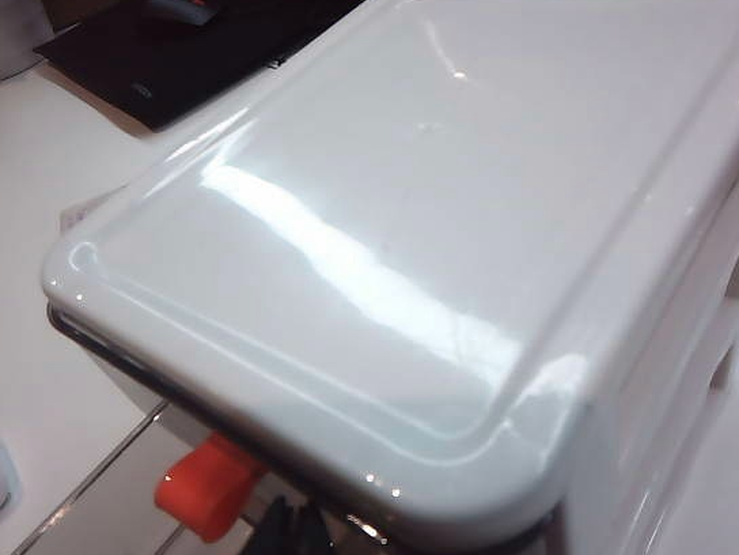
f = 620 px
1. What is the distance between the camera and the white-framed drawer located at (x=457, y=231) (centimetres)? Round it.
12 centimeters
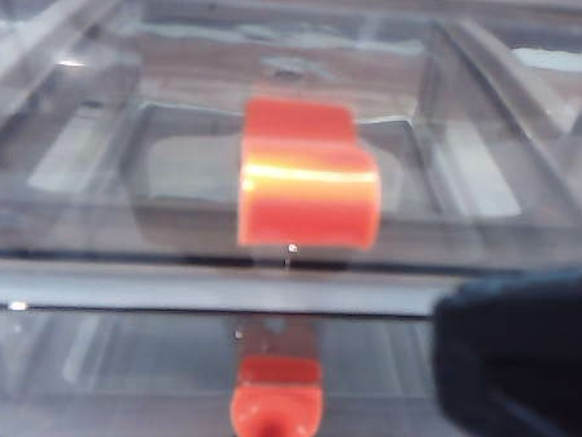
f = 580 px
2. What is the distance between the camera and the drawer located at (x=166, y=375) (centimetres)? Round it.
11 centimeters
